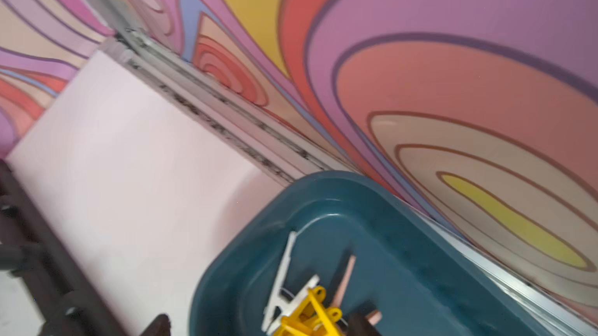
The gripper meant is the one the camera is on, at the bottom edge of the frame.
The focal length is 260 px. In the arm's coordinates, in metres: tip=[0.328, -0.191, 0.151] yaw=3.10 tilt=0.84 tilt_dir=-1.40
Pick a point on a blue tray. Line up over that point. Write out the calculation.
Blue tray: pixel (466, 309)
Where the gripper would land: (303, 304)
Gap right in the picture ~ 0.110 m
Gap up in the picture ~ 0.001 m
Picture right, in the arm's axes = (cos(yaw), sin(yaw)) = (cos(3.10), sin(3.10)) = (-0.999, 0.042)
Picture up, in the arm's axes = (-sin(yaw), cos(yaw)) = (-0.042, -0.999)
Move = gap right * picture right + gap up * picture up = 0.110 * (-0.999, 0.042) + 0.001 * (-0.042, -0.999) = (-0.110, 0.004) m
Target = tip + move = (0.328, -0.191) + (-0.110, 0.004) = (0.218, -0.187) m
Distance to move = sqrt((-0.110)**2 + 0.004**2) = 0.110 m
Lined up to begin with (within 0.02 m)? 0.110 >= 0.02, so no
